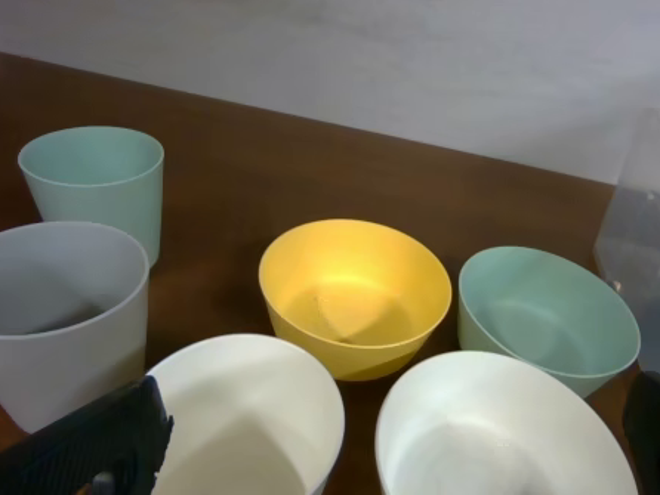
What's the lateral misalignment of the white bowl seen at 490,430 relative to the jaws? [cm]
right 5.1
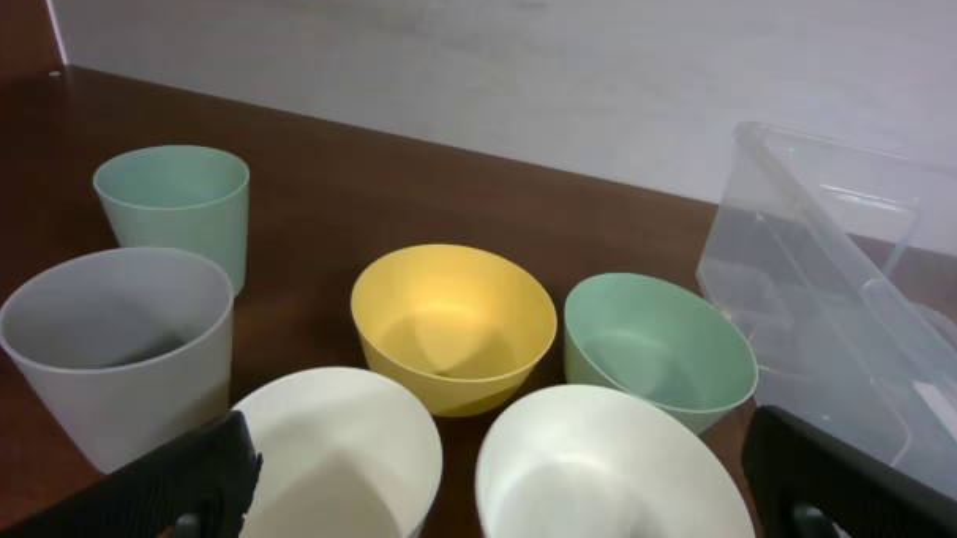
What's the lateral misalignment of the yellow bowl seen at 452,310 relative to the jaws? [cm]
left 3.7
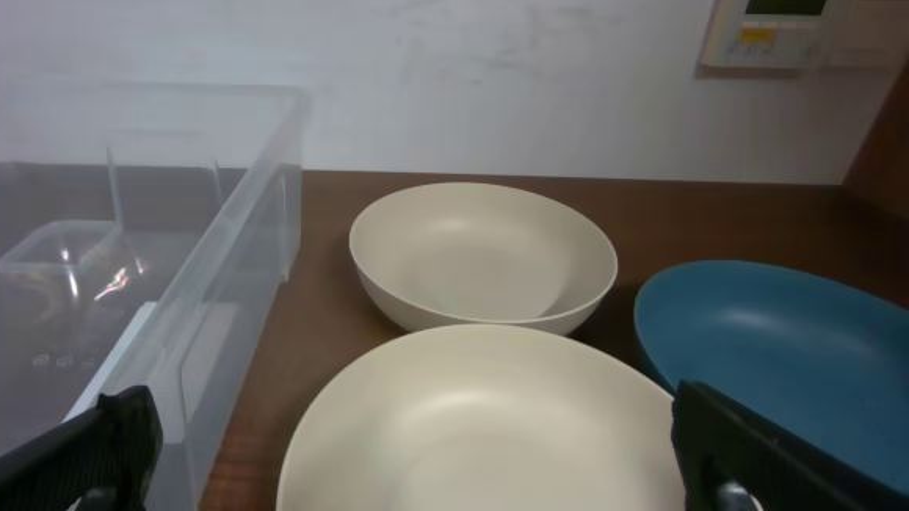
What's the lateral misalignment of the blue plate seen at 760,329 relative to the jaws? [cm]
right 26.4
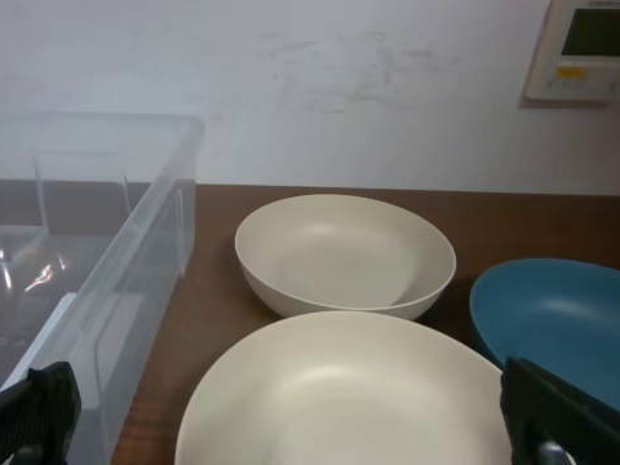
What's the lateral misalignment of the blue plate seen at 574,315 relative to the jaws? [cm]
right 26.4
